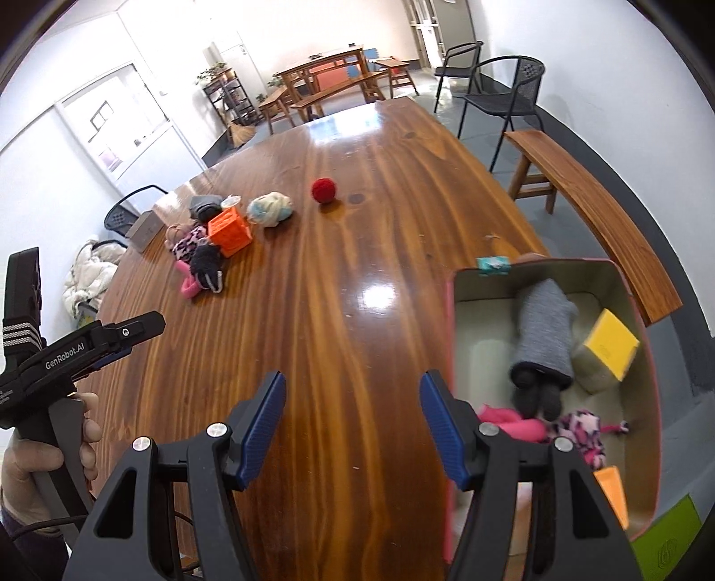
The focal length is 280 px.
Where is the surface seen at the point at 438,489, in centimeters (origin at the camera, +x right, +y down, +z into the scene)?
(7.0, 15.0, 17.8)

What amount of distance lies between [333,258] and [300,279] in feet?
0.161

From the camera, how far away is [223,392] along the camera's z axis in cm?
28.4

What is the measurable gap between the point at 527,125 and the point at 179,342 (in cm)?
273.1

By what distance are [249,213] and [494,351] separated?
38.0cm

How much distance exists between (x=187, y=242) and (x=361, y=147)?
15.10 inches

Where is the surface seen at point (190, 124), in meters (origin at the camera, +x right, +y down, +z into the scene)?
(-1.976, -2.213, 2.390)

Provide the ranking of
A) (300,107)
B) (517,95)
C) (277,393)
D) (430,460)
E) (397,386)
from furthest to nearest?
(300,107), (517,95), (397,386), (430,460), (277,393)

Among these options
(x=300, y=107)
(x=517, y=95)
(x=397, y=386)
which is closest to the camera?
(x=397, y=386)

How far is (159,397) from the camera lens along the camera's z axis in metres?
0.307

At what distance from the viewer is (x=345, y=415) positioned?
23.5 centimetres

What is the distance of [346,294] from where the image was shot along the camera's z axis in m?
0.306

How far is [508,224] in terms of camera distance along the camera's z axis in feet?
0.957

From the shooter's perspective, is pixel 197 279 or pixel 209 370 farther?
pixel 197 279

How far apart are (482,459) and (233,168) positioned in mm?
822

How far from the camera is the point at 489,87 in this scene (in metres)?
1.968

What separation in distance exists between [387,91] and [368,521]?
369.1 centimetres

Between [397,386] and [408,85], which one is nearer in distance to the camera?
[397,386]

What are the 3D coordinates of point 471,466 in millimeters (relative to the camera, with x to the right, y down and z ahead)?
(35, 47, 64)

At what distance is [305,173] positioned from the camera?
19.40 inches

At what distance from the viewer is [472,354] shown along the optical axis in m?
0.225

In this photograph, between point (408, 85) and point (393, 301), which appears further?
point (408, 85)

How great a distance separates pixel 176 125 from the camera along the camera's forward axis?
7.030 feet
